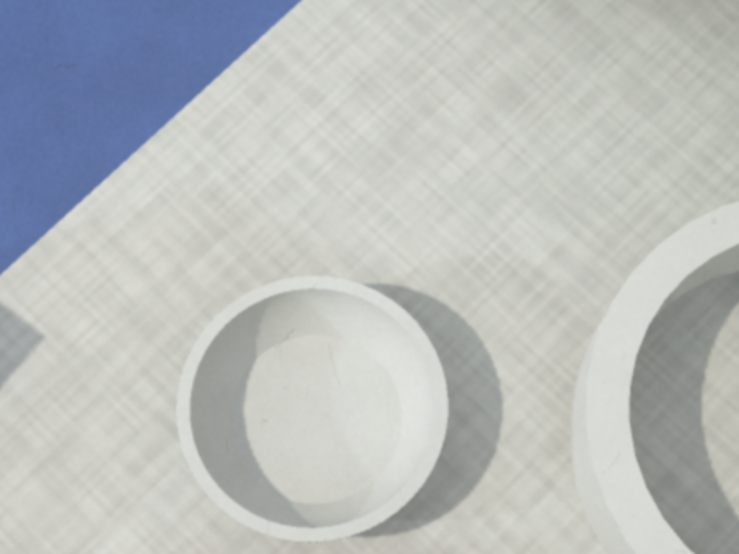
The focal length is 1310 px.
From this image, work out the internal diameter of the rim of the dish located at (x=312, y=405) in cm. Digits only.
4.9
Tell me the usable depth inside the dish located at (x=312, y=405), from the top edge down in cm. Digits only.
1.3
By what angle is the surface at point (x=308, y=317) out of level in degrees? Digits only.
53
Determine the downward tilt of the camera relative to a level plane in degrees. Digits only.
72
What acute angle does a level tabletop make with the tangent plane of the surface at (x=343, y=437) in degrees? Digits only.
0
